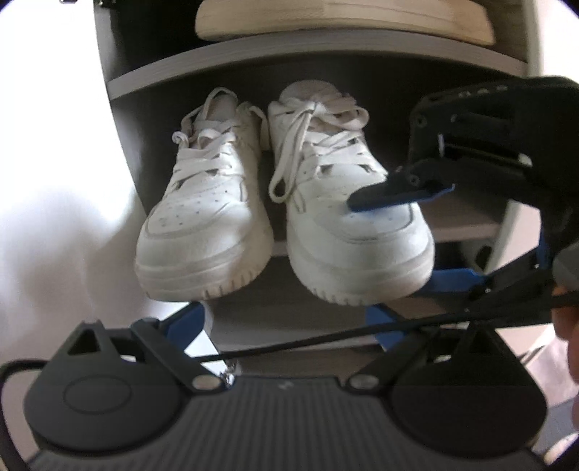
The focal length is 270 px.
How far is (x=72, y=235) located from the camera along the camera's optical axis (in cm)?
16.3

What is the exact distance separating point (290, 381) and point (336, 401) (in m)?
0.013

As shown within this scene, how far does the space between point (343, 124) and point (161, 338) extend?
221 millimetres

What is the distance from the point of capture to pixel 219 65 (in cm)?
17.8

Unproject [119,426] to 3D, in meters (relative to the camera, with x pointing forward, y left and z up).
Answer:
(0.038, 0.036, -0.039)

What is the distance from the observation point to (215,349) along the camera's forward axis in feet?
1.266

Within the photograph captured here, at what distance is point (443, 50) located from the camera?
0.152m

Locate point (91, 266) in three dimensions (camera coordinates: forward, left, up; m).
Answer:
(0.183, 0.167, -0.021)

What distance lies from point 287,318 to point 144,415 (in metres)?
0.387

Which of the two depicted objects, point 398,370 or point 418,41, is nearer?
point 398,370

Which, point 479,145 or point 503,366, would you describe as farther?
point 479,145

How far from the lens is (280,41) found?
164 millimetres

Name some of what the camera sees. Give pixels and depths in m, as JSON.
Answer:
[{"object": "cream-soled shoe", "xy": [343, 18], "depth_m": 0.144}]

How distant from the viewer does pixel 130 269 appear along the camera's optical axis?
23.0 centimetres

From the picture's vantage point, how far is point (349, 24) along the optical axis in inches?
5.83

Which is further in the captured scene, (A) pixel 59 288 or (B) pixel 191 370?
(A) pixel 59 288

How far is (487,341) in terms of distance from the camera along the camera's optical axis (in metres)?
0.072
